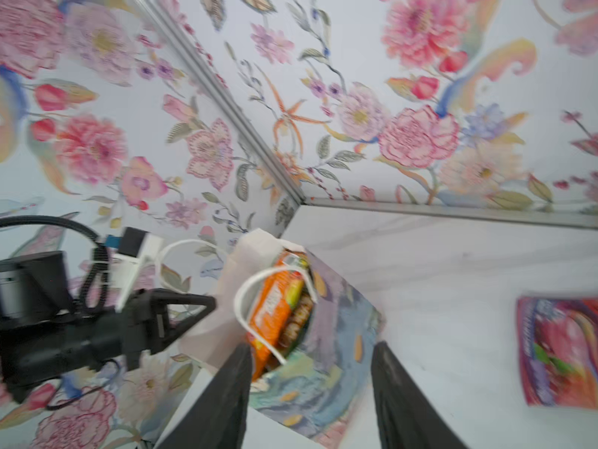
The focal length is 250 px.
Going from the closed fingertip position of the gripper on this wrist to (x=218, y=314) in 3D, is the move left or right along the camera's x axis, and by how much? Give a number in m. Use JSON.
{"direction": "left", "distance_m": 0.120}

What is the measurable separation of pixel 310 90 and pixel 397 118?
192 millimetres

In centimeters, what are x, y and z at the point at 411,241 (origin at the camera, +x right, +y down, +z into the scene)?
(24.5, 3.4, 53.4)

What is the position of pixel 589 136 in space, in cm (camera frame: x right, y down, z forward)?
(41.0, -11.6, 32.9)

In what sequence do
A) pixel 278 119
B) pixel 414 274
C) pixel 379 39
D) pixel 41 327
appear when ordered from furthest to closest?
pixel 278 119
pixel 414 274
pixel 379 39
pixel 41 327

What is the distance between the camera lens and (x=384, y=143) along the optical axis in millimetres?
530

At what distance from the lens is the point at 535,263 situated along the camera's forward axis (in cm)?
38.6

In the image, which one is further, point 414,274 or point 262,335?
point 414,274

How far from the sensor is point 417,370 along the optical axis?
1.310 ft

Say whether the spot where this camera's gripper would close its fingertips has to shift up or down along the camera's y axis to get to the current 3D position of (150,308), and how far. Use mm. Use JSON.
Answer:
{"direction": "down", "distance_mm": 46}

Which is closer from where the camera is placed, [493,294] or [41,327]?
[41,327]

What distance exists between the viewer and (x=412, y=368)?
404 mm

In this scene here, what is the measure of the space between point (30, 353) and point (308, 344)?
0.932ft

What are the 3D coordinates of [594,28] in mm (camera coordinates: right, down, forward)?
(330, -204, 255)

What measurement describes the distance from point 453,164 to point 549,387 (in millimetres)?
344

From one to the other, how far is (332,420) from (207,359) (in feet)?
0.62

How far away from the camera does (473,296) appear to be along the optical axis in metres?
0.41

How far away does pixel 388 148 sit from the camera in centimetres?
53.3

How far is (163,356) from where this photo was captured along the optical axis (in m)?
0.67

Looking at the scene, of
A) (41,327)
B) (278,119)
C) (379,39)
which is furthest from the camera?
(278,119)

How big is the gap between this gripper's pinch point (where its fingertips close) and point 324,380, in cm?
23.7

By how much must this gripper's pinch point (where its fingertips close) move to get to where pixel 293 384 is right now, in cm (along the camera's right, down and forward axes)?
(-0.8, 10.7, 16.9)

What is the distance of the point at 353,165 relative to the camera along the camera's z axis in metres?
0.64

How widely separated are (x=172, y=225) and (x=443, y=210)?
2.131 feet

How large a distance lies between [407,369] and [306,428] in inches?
7.19

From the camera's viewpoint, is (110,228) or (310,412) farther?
(110,228)

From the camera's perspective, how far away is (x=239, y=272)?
1.330 ft
